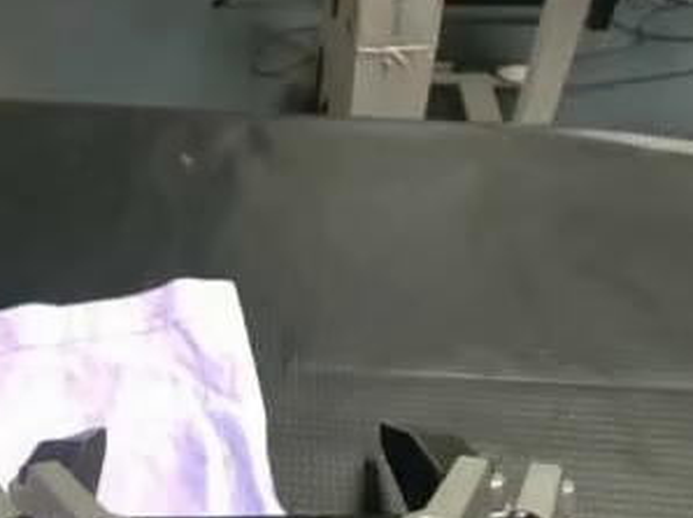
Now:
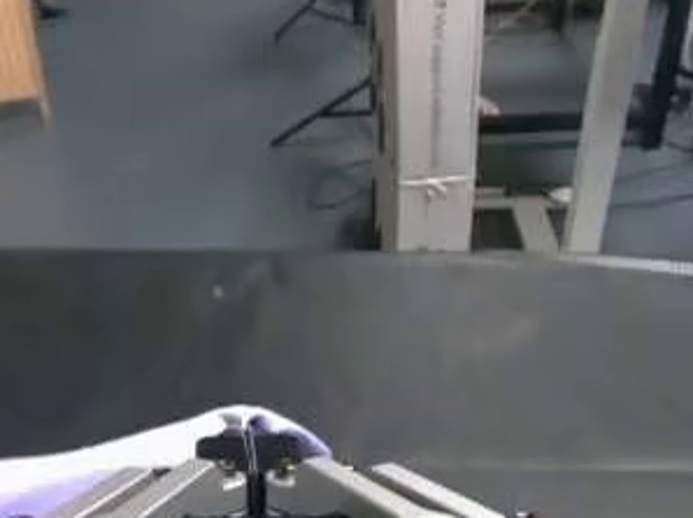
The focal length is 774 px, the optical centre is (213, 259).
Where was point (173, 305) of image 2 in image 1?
[130, 184]
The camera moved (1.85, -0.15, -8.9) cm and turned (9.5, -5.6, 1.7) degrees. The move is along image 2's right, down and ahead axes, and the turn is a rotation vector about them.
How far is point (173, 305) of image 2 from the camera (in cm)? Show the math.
Match in image 1: (130, 184)
Lens distortion: small
With the camera's turn undone = (130, 184) rotated by (-9.5, 5.6, -1.7) degrees = (206, 314)
Disparity in x = 206 − 173 = 33 px
Pixels from centre = 206 − 213 = -7 px
Depth = (focal length × move right − pixels from centre × move ahead) ÷ disparity = (774 × 1.85 − (-7) × (-8.9)) ÷ 33 = (1431.9 − 62.3) ÷ 33 = 1369.6 ÷ 33 = 41.5 cm
